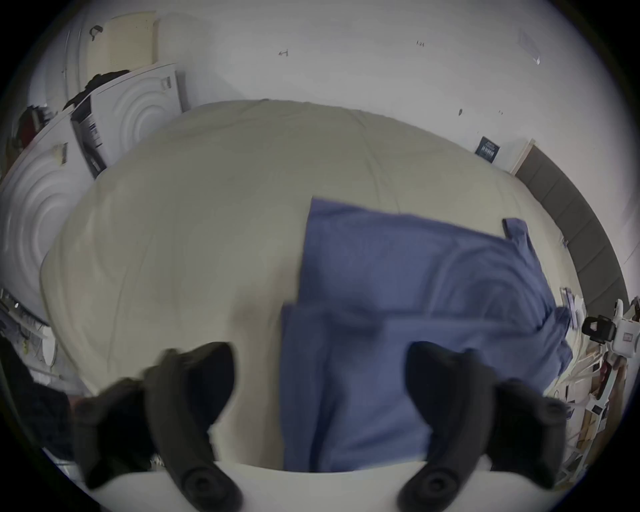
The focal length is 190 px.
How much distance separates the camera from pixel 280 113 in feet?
1.754

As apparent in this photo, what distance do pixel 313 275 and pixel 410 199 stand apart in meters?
0.239

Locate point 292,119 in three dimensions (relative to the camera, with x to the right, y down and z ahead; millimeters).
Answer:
(-89, -433, 494)

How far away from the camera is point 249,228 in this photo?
0.237 m

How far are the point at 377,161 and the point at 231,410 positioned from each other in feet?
1.587

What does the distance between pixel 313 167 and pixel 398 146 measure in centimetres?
31.0

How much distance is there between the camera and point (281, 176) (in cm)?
30.5

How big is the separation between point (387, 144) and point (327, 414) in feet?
1.936

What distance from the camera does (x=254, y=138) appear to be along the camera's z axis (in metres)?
0.389

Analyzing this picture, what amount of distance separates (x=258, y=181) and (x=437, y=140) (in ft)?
2.598

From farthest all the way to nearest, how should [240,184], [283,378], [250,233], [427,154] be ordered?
1. [427,154]
2. [240,184]
3. [250,233]
4. [283,378]

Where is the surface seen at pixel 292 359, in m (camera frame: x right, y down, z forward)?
(-0.026, 0.095, 0.158)

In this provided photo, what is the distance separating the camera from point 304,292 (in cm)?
19.9

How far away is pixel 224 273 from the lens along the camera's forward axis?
198 mm

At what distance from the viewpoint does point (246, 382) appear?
0.464 ft

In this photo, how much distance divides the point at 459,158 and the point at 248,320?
0.839 m

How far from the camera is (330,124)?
0.492 meters

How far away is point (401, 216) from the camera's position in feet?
0.914

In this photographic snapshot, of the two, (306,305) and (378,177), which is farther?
(378,177)

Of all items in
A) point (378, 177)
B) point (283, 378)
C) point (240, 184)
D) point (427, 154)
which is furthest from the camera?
point (427, 154)

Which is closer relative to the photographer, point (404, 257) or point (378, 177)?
point (404, 257)

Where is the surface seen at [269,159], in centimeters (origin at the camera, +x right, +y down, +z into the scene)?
(-10.0, -19.1, 33.3)
